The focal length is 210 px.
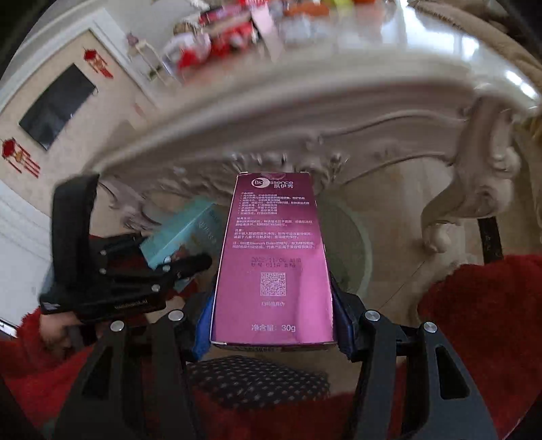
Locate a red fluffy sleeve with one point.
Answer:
(481, 315)

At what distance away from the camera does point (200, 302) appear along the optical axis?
0.284 ft

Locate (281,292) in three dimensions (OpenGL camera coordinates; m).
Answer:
(0.003, -0.032, -0.094)

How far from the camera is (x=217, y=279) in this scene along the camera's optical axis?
9.8cm

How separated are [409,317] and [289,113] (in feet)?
1.672

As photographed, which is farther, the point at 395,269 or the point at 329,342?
the point at 395,269

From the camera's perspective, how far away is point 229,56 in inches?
6.96

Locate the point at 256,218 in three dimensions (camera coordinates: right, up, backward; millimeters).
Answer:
(-10, 3, -120)

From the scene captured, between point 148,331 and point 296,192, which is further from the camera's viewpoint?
point 296,192

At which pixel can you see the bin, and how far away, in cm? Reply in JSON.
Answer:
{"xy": [352, 250], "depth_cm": 33.8}

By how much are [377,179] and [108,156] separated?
0.642 metres

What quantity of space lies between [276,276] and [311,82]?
0.113 m

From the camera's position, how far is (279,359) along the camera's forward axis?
17.96 inches

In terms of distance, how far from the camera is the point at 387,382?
40 millimetres

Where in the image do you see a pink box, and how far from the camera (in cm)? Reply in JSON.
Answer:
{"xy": [273, 261], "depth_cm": 10.4}

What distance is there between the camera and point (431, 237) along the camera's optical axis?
37.1 centimetres

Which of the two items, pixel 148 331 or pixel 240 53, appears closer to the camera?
pixel 148 331

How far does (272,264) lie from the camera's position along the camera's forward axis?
103 millimetres

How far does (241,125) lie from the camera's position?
0.138 m

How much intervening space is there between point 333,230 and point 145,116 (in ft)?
1.126
